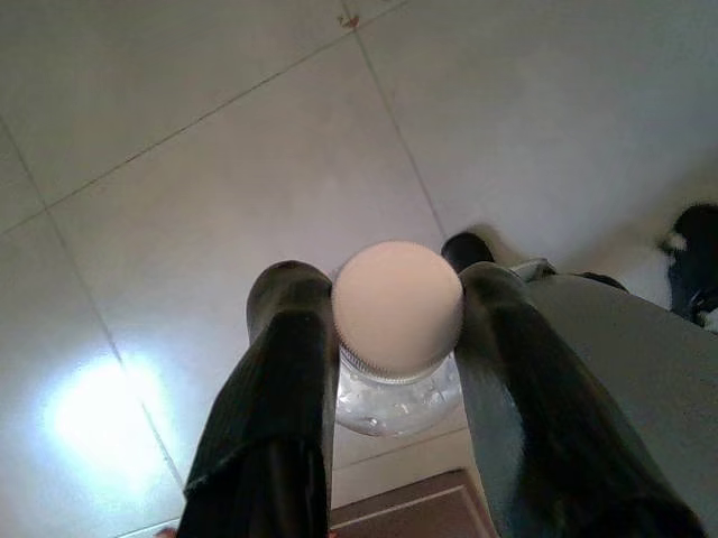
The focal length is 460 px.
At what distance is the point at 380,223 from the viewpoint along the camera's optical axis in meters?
0.63

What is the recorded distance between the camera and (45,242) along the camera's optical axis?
75.3cm

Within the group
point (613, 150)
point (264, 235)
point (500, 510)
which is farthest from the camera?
point (264, 235)

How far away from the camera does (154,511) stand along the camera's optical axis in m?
0.79

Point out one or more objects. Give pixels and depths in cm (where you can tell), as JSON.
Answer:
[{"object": "clear plastic bottle", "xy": [394, 387]}, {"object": "pale floor tiles", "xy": [201, 167], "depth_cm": 67.4}]

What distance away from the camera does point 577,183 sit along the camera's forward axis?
583mm

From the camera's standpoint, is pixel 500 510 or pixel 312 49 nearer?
pixel 500 510

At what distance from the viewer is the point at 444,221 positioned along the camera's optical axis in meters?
0.62

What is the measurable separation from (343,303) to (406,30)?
1.970 feet

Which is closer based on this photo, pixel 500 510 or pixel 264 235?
pixel 500 510

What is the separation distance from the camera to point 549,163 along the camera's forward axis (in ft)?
1.93

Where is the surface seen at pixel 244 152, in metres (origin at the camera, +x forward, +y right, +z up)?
(0.660, -0.172, 0.167)

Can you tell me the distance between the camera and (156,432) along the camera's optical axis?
0.76m

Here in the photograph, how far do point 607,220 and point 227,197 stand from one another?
0.52m

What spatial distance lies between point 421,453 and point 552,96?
530 mm

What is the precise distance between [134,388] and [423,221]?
1.793 ft

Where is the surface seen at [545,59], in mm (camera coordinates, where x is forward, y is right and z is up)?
(573, 229, 263)

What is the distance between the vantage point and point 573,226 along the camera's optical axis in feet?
1.93
